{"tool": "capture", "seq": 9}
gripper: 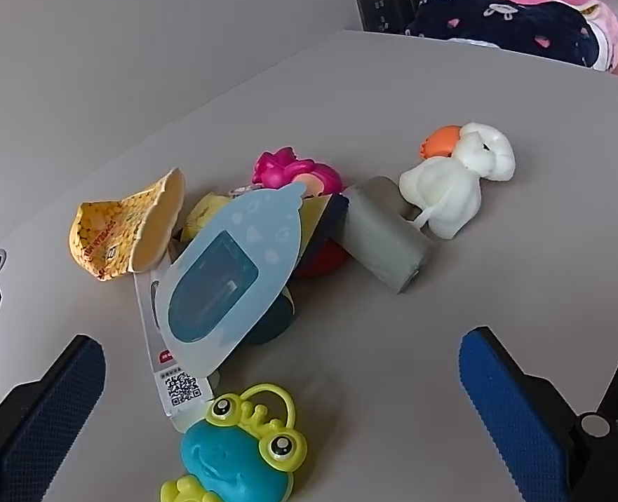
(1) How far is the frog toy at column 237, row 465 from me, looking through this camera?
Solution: 155 mm.
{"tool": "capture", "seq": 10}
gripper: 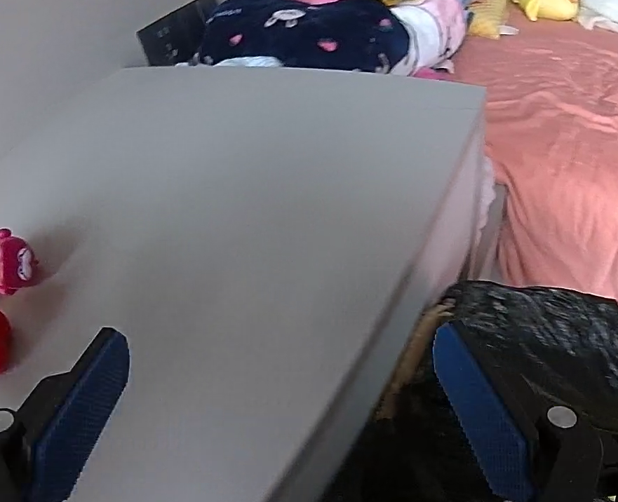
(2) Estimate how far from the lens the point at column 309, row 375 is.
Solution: 184 mm.
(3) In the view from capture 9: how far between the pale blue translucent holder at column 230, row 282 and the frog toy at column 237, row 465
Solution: 86 mm.
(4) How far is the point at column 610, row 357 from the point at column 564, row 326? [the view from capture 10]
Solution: 49 mm.
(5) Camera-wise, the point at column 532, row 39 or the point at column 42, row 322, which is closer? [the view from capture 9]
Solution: The point at column 42, row 322.
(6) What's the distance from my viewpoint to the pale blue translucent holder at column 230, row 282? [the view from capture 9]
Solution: 202 mm.
